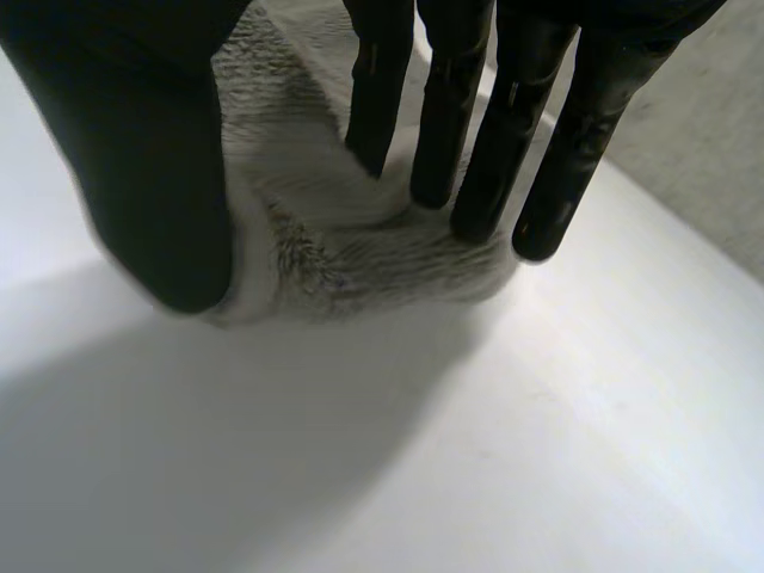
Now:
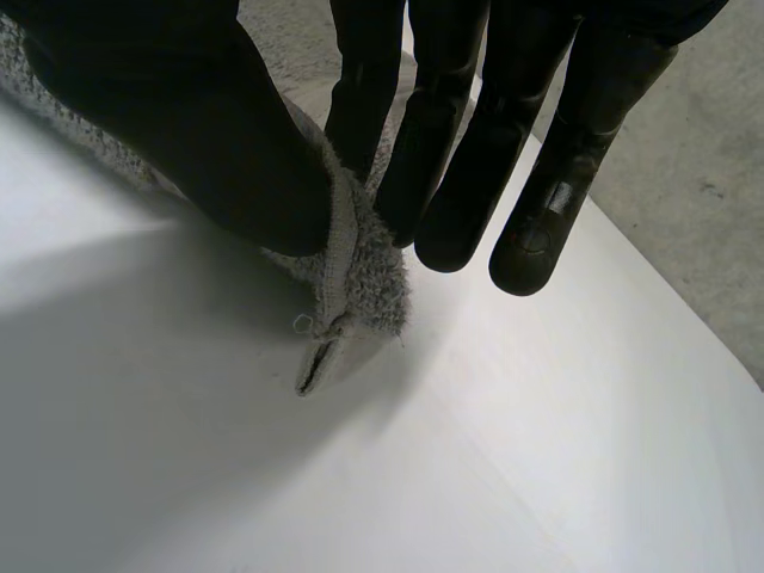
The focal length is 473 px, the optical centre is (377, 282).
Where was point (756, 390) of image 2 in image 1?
out of view
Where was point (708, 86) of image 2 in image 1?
out of view
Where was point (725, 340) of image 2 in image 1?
out of view
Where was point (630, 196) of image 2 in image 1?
[720, 208]
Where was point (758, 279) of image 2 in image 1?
out of view
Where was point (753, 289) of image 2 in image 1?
out of view
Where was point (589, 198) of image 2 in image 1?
[673, 216]
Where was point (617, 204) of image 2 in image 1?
[706, 219]
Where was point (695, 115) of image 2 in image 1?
out of view
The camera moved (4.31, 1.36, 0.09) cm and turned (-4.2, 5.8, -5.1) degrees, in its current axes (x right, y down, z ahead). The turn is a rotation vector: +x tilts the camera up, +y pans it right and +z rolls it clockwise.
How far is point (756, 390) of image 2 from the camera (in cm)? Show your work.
In image 1: out of view, so can't triangulate
Depth: about 56.1 cm
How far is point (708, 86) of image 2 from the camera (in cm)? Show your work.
In image 1: out of view, so can't triangulate
Depth: about 53.7 cm
